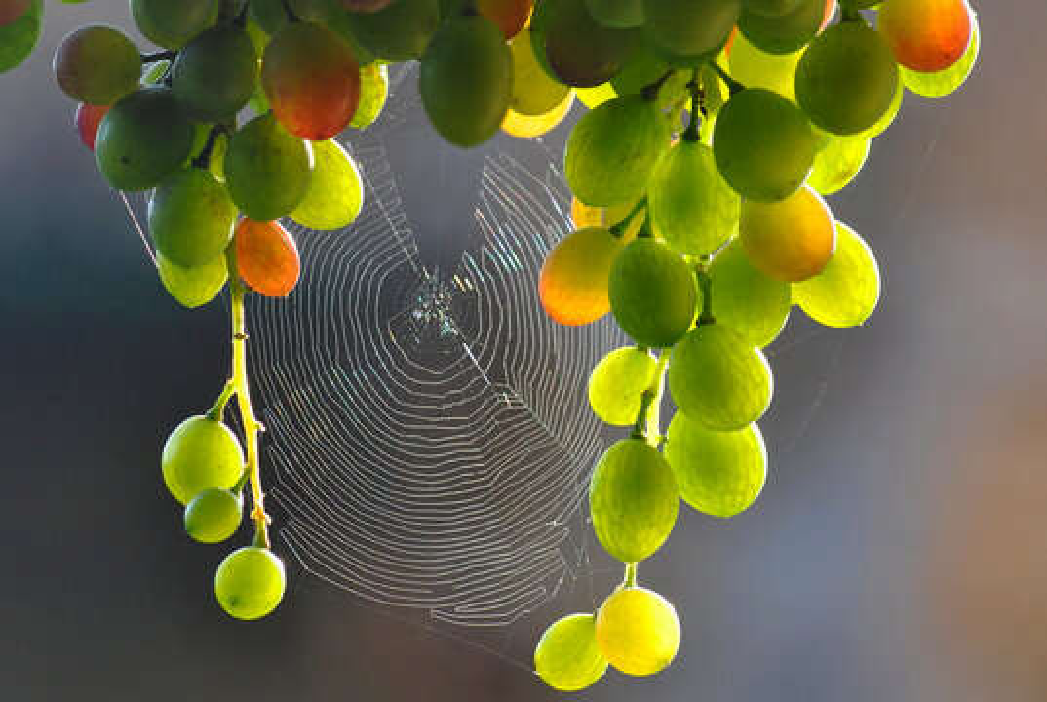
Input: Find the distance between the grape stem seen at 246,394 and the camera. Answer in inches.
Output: 11.0 in
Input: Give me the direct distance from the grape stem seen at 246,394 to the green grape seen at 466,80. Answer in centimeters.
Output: 9.0 cm
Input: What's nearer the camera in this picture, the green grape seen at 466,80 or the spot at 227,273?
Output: the green grape seen at 466,80
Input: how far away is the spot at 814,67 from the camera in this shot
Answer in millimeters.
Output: 232 mm
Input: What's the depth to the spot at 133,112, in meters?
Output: 0.235 m
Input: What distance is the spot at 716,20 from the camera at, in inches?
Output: 8.2 in
